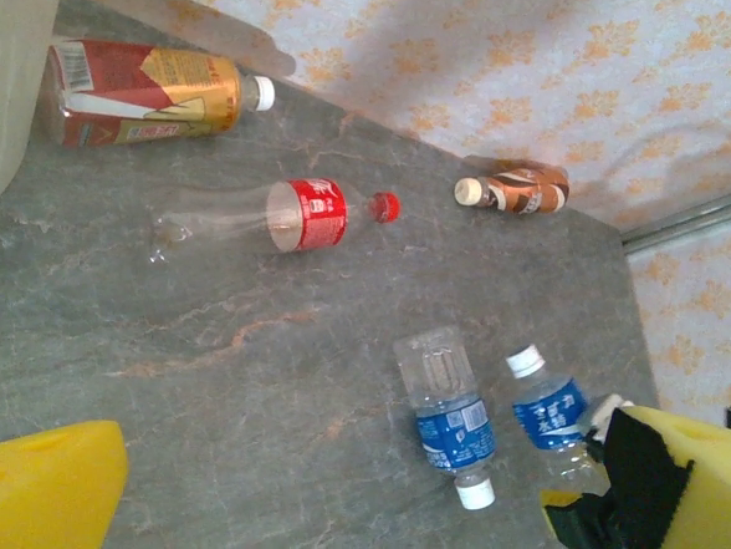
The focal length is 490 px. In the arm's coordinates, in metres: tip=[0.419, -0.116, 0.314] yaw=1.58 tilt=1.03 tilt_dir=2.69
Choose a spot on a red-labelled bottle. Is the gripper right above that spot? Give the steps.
Red-labelled bottle: pixel (295, 213)
Going straight down, the gripper lands at: (97, 460)
Gap right in the image ≈ 0.103 m
Gap up in the image ≈ 0.187 m
Image right, in the arm's axes = (cos(yaw), sin(yaw)) = (cos(1.58), sin(1.58)) = (-0.009, 1.000)
Image up, in the arm's axes = (-sin(yaw), cos(yaw)) = (-1.000, -0.009)
Move = gap right × image right + gap up × image up = 0.103 × (-0.009, 1.000) + 0.187 × (-1.000, -0.009) = (-0.188, 0.101) m
New position = tip + move = (0.419, -0.116) + (-0.188, 0.101) = (0.231, -0.015) m
Distance to move = √((-0.188)² + 0.101²) = 0.213 m
Lined up (within 0.02 m)? 0.213 ≥ 0.02, so no
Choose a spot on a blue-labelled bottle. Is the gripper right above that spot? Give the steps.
Blue-labelled bottle: pixel (450, 415)
Going straight down, the gripper lands at: (97, 460)
Gap right in the image ≈ 0.263 m
Gap up in the image ≈ 0.039 m
Image right, in the arm's axes = (cos(yaw), sin(yaw)) = (cos(1.58), sin(1.58)) = (-0.009, 1.000)
Image up, in the arm's axes = (-sin(yaw), cos(yaw)) = (-1.000, -0.009)
Move = gap right × image right + gap up × image up = 0.263 × (-0.009, 1.000) + 0.039 × (-1.000, -0.009) = (-0.041, 0.263) m
New position = tip + move = (0.419, -0.116) + (-0.041, 0.263) = (0.378, 0.147) m
Distance to move = √((-0.041)² + 0.263²) = 0.266 m
Lined up (within 0.02 m)? 0.266 ≥ 0.02, so no
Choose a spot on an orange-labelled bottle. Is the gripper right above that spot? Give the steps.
Orange-labelled bottle: pixel (144, 90)
Going straight down, the gripper lands at: (97, 460)
Gap right in the image ≈ -0.028 m (measured parallel to the ground, though from here the point appears right of the landing spot)
Gap up in the image ≈ 0.249 m
Image right, in the arm's axes = (cos(yaw), sin(yaw)) = (cos(1.58), sin(1.58)) = (-0.009, 1.000)
Image up, in the arm's axes = (-sin(yaw), cos(yaw)) = (-1.000, -0.009)
Move = gap right × image right + gap up × image up = -0.028 × (-0.009, 1.000) + 0.249 × (-1.000, -0.009) = (-0.249, -0.030) m
New position = tip + move = (0.419, -0.116) + (-0.249, -0.030) = (0.170, -0.146) m
Distance to move = √((-0.249)² + (-0.030)²) = 0.251 m
Lined up (within 0.02 m)? 0.251 ≥ 0.02, so no
